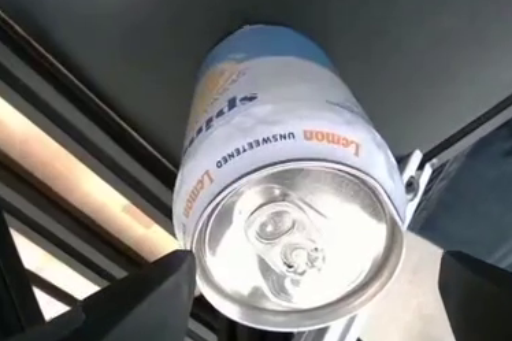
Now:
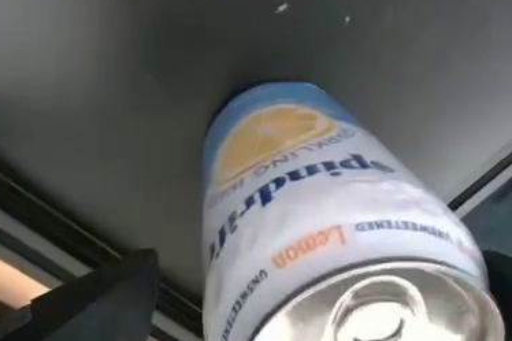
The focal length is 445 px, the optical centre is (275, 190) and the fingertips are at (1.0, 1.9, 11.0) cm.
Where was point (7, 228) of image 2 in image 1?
[48, 98]
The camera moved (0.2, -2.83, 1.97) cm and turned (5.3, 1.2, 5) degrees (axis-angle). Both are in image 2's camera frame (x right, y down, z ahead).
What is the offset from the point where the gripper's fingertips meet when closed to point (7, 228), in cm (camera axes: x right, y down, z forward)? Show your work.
In image 1: (48, 98)
Lens distortion: small
Corrected for the turn = (48, 98) rotated by (-5.3, -1.2, -5) degrees = (34, 160)
Disparity in y = 160 - 228 = -68 px
Pixels from centre = 160 - 190 = -30 px
Depth = (focal length × move down - pixels from centre × move ahead) / disparity = (445 × (-2.83) - (-30) × 1.97) / (-68) = (-1259.35 - (-59.1)) / (-68) = -1200.25 / (-68) = 17.7 cm
Right of the camera = (x - centre x) × depth / focal length = (7 - 275) × 17.7 / 445 = -10.7 cm
Down from the camera = (y - centre y) × depth / focal length = (228 - 190) × 17.7 / 445 = 1.5 cm
Offset = (right, down, depth) - fingertips = (-10.7, 1.5, 17.7) - (1.0, 1.9, 11.0) = (-11.7, -0.4, 6.7) cm
Between the fingers? no
